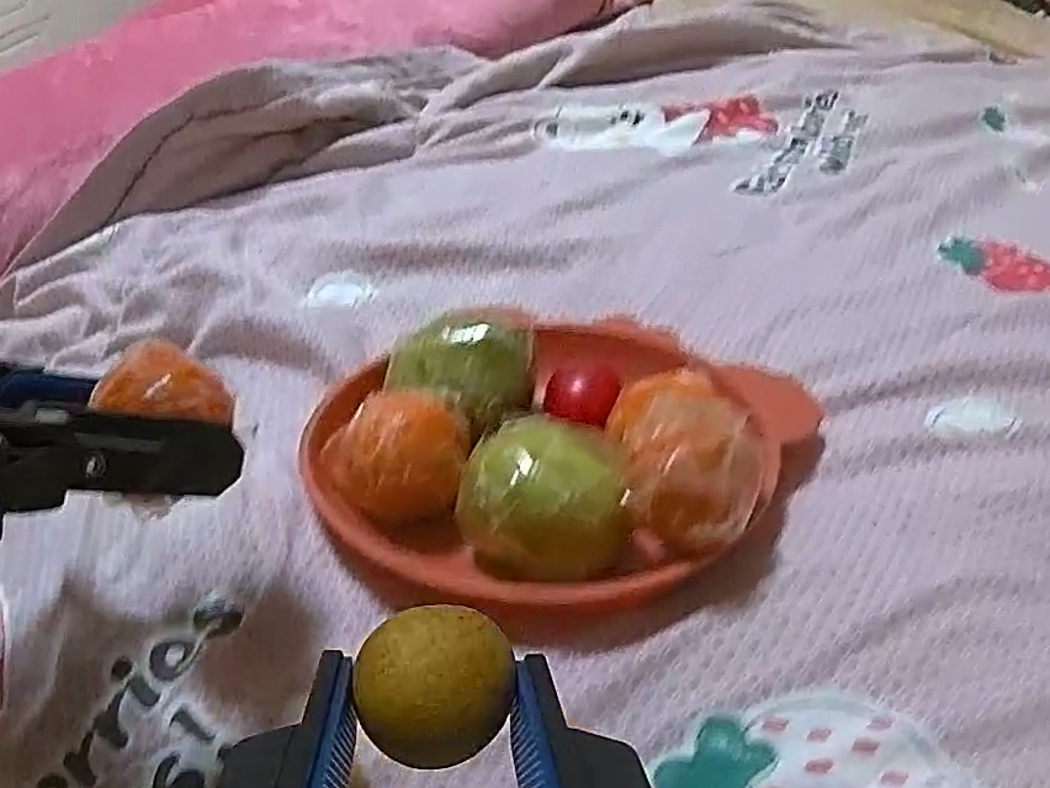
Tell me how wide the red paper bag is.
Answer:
no red paper bag in view
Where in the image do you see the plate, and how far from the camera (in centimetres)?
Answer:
343,508, 23.2 cm
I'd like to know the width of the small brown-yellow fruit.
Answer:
about 2.4 cm
